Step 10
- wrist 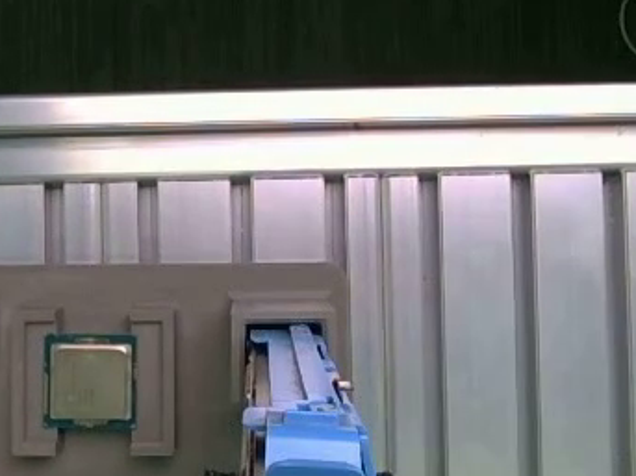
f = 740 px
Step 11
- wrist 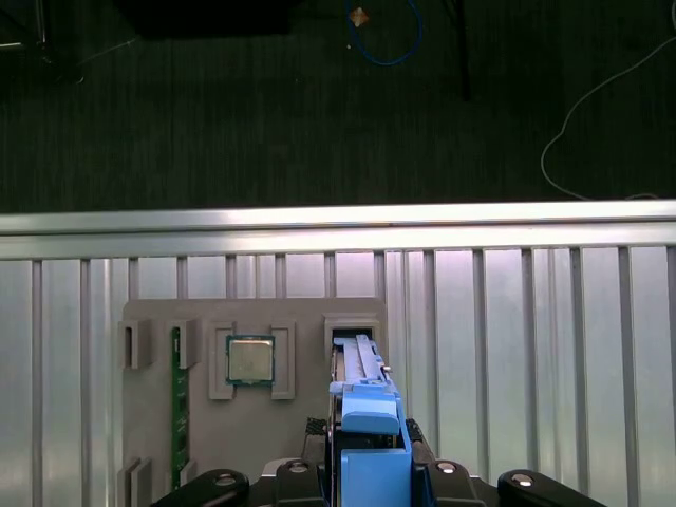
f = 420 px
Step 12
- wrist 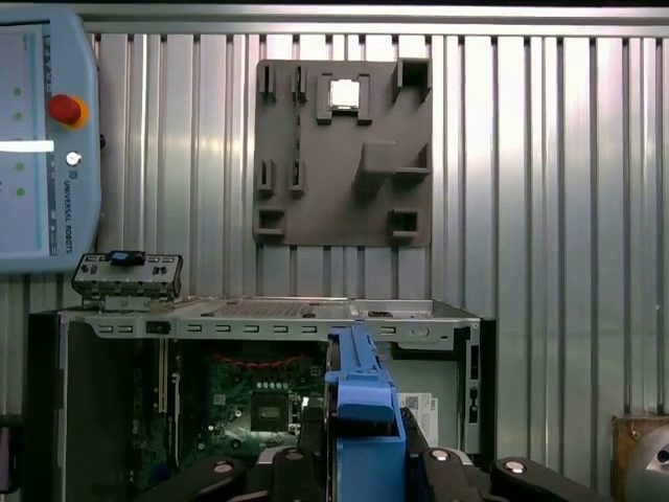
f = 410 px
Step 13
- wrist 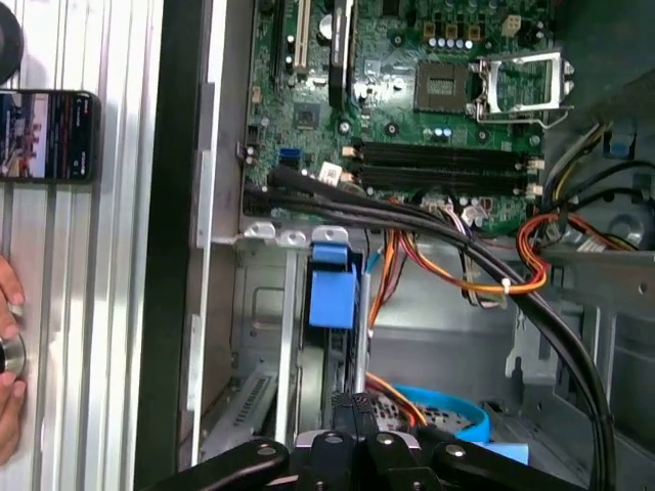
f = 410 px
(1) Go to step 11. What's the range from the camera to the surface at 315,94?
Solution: 117.1 centimeters
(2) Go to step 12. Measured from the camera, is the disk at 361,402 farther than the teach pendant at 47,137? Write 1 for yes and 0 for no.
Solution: 0
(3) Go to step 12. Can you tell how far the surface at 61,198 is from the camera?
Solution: 44.5 centimeters
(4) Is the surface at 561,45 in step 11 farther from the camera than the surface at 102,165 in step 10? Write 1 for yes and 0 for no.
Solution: 1
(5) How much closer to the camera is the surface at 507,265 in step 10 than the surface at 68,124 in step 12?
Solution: 12.3 centimeters
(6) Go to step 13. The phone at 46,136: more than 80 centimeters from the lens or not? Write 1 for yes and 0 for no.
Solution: 0
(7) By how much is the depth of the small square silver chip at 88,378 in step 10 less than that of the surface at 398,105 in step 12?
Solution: 19.5 centimeters
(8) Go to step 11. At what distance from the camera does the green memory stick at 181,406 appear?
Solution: 31.1 centimeters
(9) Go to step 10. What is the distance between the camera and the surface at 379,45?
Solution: 113.5 centimeters
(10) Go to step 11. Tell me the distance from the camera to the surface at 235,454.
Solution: 32.1 centimeters
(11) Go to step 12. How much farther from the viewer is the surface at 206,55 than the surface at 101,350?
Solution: 9.8 centimeters
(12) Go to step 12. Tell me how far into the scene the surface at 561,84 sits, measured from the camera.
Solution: 49.3 centimeters
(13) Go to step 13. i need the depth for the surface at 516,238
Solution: 30.5 centimeters
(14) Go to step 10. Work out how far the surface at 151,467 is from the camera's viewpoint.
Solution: 30.0 centimeters
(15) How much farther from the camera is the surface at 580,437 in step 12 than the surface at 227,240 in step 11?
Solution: 15.0 centimeters
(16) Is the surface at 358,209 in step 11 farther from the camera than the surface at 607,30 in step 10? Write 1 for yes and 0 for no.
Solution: 0
